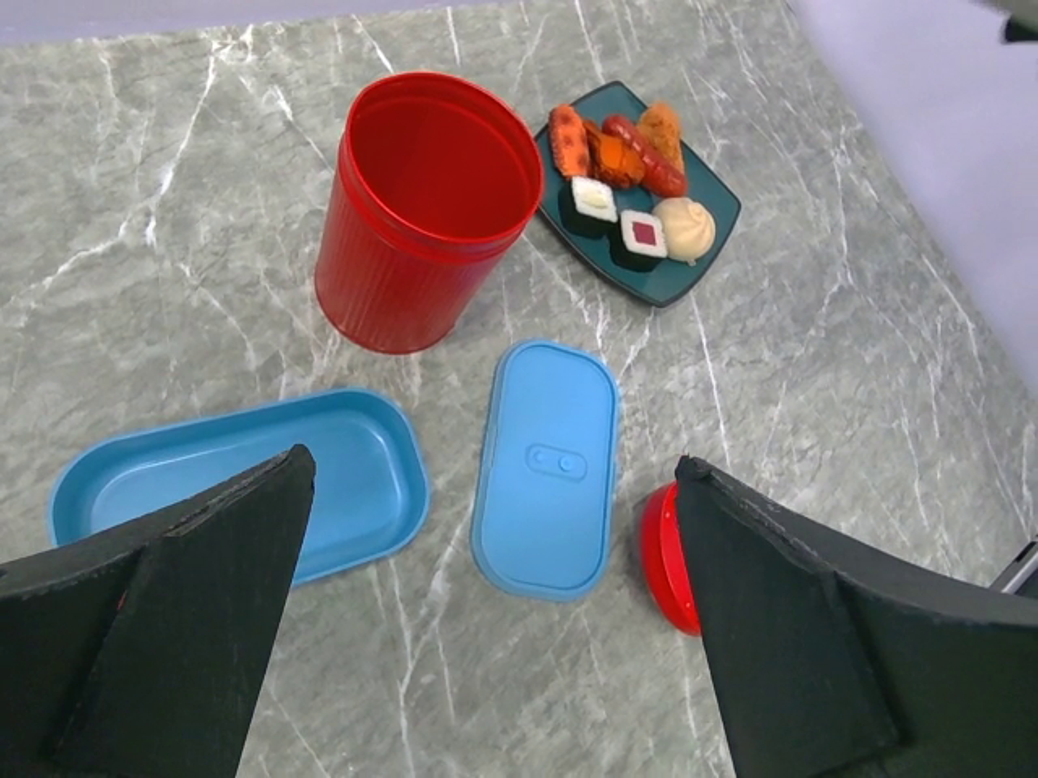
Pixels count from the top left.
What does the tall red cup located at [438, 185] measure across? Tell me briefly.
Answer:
Roughly 103mm.
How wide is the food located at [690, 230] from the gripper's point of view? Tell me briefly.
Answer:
Somewhere near 45mm.
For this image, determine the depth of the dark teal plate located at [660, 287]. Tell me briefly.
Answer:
Around 532mm.
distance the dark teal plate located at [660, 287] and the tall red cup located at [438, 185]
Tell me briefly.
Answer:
Around 219mm.
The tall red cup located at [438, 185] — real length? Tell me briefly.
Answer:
Probably 176mm.
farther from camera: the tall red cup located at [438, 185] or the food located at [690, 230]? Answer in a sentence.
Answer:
The more distant is the food.
